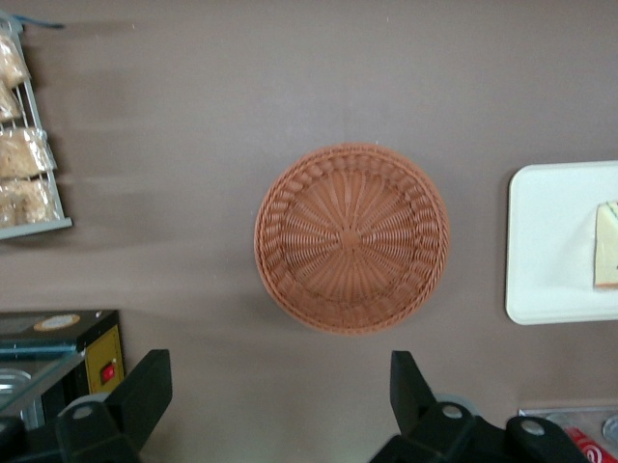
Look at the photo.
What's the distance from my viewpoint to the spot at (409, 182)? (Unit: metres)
I'd estimate 0.561 metres.
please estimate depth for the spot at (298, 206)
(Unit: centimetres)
59.3 centimetres.
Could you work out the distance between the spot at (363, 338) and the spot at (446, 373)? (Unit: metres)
Approximately 0.162 metres.
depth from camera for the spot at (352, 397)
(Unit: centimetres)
Approximately 66.3 centimetres.
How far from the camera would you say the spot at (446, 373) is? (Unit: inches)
Close to 25.8 inches.
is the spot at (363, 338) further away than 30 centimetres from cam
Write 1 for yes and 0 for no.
1
